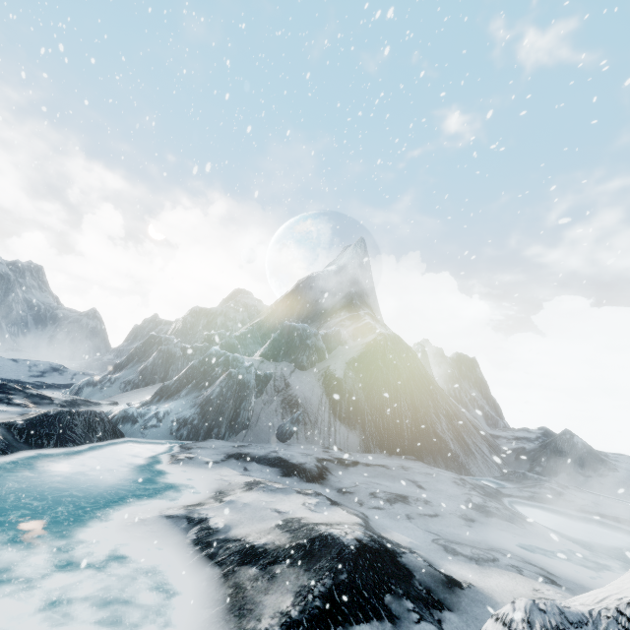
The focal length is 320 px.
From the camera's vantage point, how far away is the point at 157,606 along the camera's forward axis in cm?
505

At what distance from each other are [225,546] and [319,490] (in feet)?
20.1

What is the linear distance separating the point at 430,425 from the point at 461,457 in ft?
9.23

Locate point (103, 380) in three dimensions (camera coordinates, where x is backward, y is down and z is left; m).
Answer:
(-29.27, 6.08, 19.62)

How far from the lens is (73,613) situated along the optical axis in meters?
4.68

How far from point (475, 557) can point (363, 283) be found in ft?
158

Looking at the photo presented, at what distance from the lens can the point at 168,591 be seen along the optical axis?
5.41 meters

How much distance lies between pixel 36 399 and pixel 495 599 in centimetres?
2490

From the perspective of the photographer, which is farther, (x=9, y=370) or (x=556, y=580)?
(x=9, y=370)

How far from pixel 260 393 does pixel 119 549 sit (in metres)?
17.8

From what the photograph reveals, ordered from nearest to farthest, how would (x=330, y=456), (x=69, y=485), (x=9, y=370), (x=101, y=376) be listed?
(x=69, y=485) → (x=330, y=456) → (x=101, y=376) → (x=9, y=370)

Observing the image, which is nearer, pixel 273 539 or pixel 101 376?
pixel 273 539

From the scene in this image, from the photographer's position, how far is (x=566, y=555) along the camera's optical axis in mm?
9703

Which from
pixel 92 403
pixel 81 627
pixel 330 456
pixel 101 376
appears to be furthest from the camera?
pixel 101 376

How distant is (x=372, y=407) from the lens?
79.2 feet

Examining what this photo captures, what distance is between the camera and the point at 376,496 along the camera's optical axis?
11.5m

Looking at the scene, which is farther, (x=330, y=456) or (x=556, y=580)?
(x=330, y=456)

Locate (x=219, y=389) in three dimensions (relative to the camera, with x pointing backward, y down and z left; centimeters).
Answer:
(-2094, 494, 638)

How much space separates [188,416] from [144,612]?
49.5 feet

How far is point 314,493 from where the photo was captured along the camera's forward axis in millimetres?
9914

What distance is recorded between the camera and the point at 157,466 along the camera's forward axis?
12422mm

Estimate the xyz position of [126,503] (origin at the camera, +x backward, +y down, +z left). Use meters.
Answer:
(-8.64, 5.17, 5.17)

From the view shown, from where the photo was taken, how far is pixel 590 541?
11914 millimetres
